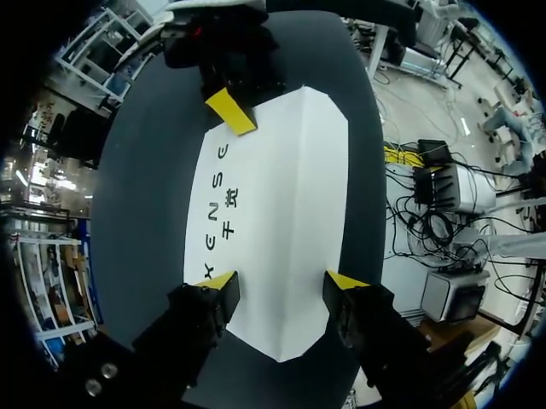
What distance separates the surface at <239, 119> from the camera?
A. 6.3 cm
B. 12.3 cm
B

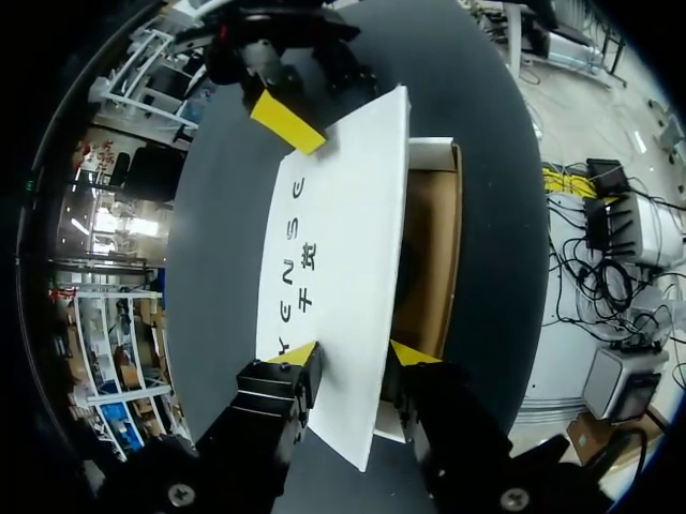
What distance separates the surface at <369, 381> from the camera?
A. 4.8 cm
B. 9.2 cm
B

